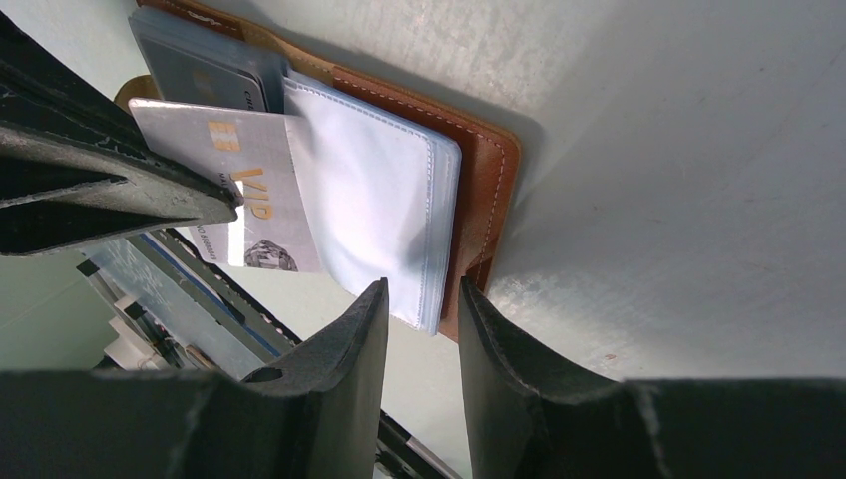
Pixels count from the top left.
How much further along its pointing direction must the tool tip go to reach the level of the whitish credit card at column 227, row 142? Around 3.2 cm.
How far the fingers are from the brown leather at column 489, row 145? Around 6.1 cm.
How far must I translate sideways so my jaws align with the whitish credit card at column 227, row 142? 6.4 cm left.
